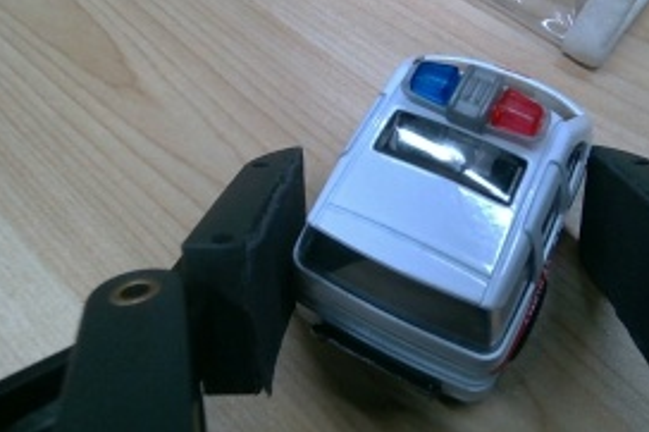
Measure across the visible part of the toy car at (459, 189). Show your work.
Real size ≈ 5.2 cm
Endpoints: (374, 360), (517, 74)
Apparent size = √((517 − 374)² + (360 − 74)²) = 320 px
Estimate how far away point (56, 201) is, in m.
0.12
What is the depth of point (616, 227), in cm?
8.1
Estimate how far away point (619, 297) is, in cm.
8.0
